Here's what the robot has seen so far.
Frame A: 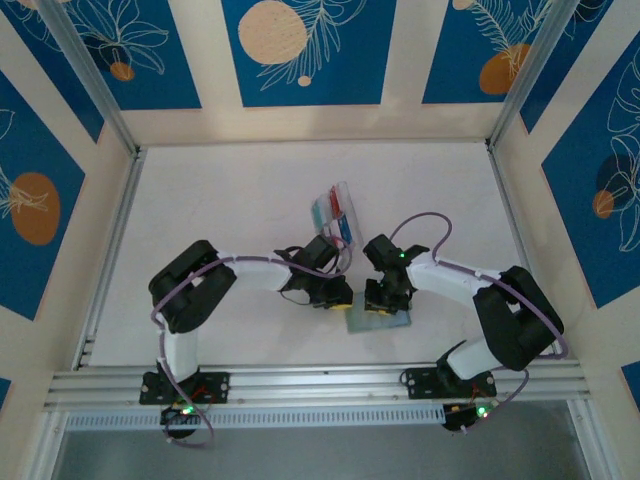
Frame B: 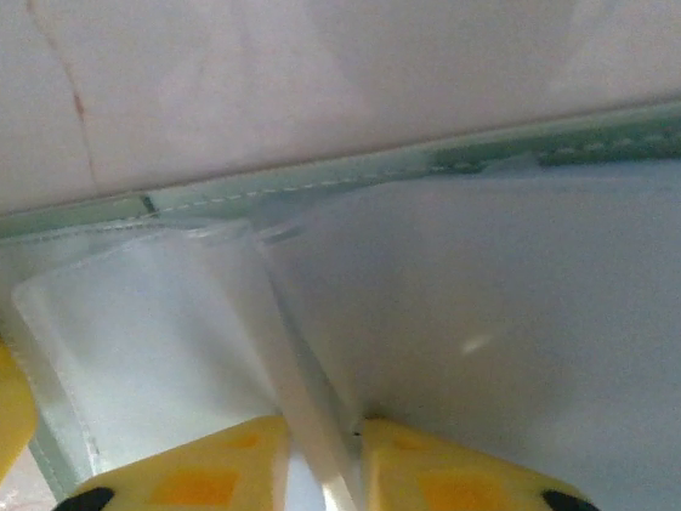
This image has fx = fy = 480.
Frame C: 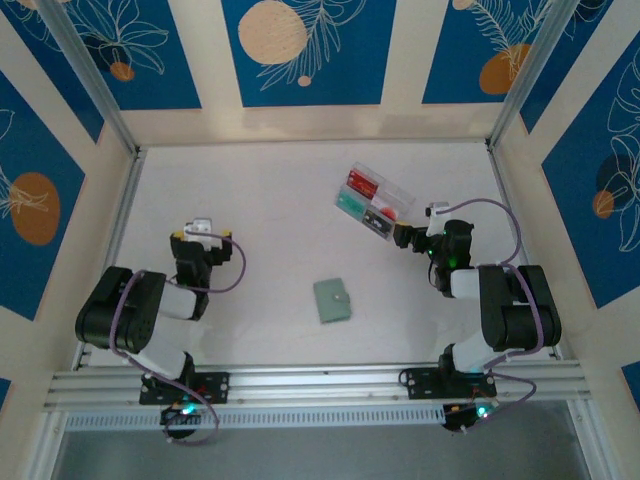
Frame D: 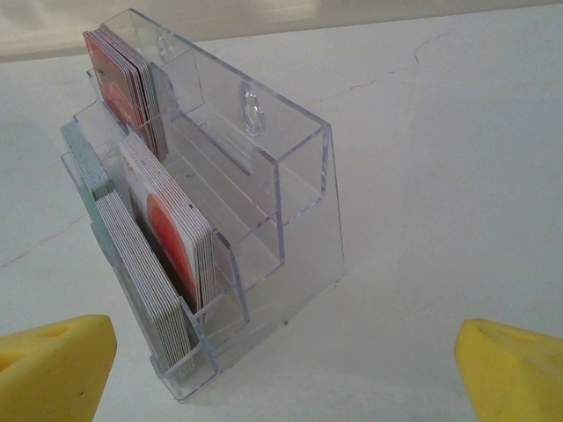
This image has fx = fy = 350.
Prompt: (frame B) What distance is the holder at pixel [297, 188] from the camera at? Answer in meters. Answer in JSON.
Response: {"result_m": 0.070}

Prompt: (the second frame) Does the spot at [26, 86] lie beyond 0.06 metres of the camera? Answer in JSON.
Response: {"result": true}

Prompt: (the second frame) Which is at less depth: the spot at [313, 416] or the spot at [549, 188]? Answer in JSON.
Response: {"result": "spot at [549, 188]"}

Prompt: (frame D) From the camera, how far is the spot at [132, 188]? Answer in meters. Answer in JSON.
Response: {"result_m": 0.177}

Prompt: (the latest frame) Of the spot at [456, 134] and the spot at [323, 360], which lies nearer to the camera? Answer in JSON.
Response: {"result": "spot at [323, 360]"}

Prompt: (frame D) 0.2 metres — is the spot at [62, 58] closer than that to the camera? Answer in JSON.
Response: {"result": false}

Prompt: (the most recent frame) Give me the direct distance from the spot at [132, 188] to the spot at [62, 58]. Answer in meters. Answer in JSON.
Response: {"result_m": 0.410}

